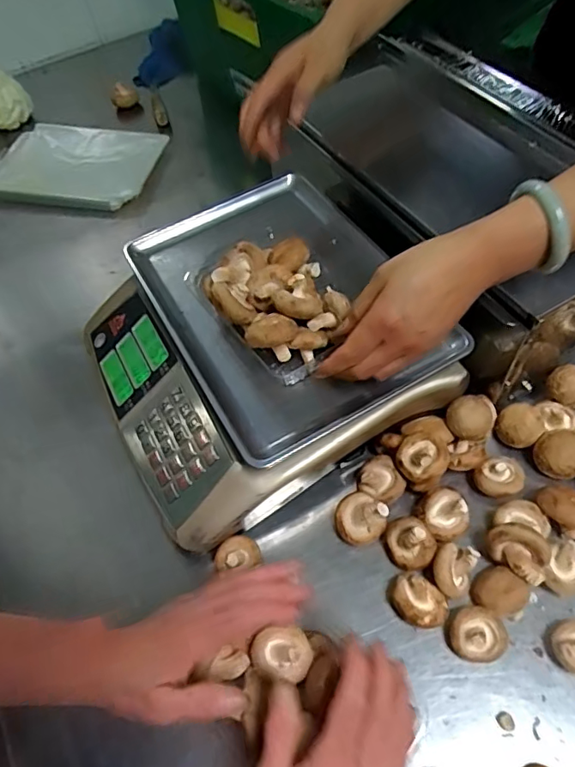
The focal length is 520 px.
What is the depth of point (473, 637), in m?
0.421
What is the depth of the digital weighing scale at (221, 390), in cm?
57.4
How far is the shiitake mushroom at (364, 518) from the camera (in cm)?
48.8
